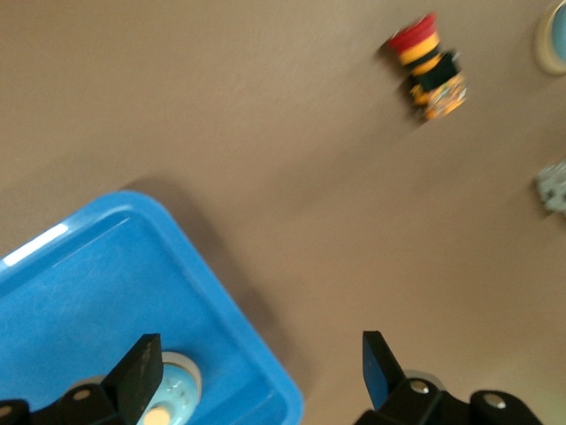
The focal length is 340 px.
| the surface at x=384, y=122 distance from the surface at x=57, y=102 | 26.6 centimeters |
| dist the surface at x=39, y=154 to the surface at x=317, y=205 | 22.7 centimeters |
| the surface at x=554, y=133 depth estimate | 34.4 centimeters |
| the surface at x=57, y=104 observed depth | 25.7 centimeters |
| distance from camera to the surface at x=384, y=122 | 30.8 centimeters |
| the surface at x=57, y=104 to the surface at x=554, y=133 straight line | 45.4 centimeters |
| the surface at x=39, y=154 depth estimate | 26.0 centimeters |
| nearer to lens (the surface at x=342, y=220 / the surface at x=57, y=102) | the surface at x=57, y=102 |
